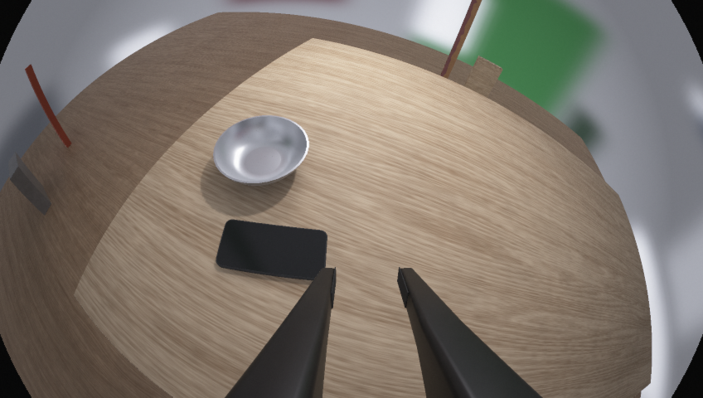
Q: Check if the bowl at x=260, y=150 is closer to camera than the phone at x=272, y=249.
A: no
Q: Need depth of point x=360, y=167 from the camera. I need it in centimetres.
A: Roughly 39.2 centimetres from the viewpoint.
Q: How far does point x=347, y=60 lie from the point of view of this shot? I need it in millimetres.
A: I'd estimate 651 millimetres.
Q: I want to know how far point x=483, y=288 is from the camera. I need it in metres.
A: Its depth is about 0.303 metres.
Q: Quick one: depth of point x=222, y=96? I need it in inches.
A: The depth is 66.0 inches.
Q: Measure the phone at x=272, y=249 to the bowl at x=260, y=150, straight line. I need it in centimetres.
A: Roughly 18.2 centimetres in a straight line.
